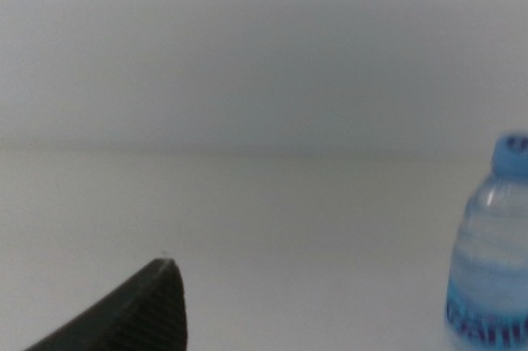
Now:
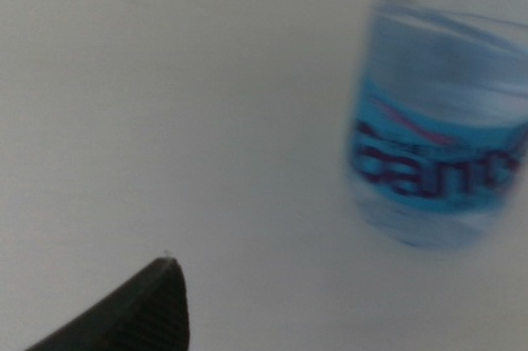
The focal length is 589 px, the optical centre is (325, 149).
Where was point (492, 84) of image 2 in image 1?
[513, 291]
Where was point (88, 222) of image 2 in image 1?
[308, 346]
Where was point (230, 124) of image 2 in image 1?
[376, 288]
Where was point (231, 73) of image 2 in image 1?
[375, 253]
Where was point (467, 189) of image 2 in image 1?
[507, 343]
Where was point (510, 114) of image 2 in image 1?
[525, 305]
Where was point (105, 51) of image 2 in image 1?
[302, 237]
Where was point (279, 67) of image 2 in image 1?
[403, 248]
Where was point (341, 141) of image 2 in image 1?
[442, 302]
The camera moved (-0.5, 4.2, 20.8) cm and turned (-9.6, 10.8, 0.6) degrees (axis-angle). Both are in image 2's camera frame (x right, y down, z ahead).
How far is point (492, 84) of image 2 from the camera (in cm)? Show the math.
In image 1: (513, 291)
Lens distortion: small
Without the rotation = (513, 291) rotated by (9.6, -10.8, -0.6) degrees = (394, 185)
Parallax in y = 185 - 84 = 101 px
Pixels from centre = 185 - 149 = 36 px
Depth = (focal length × move down - pixels from centre × move ahead) / parallax = (589 × 4.2 - 36 × 20.8) / 101 = (2473.8 - 748.8) / 101 = 1725 / 101 = 17.1 cm
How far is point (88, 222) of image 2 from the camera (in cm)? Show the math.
In image 1: (308, 346)
Lens distortion: small
Without the rotation = (308, 346) rotated by (9.6, -10.8, -0.6) degrees = (199, 245)
Parallax in x = 199 - 88 = 111 px
Pixels from centre = 199 - 325 = -126 px
Depth = (focal length × move right - pixels from centre × move ahead) / parallax = (589 × (-0.5) - (-126) × 20.8) / 111 = (-294.5 - (-2620.8)) / 111 = 2326.3 / 111 = 21.0 cm
